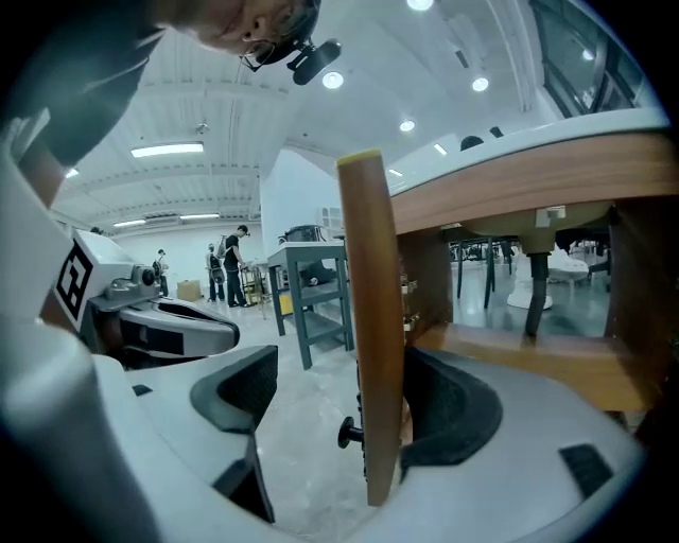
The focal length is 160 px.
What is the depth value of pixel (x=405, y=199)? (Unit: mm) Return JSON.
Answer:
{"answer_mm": 245}
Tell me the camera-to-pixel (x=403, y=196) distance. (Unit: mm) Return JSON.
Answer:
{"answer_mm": 247}
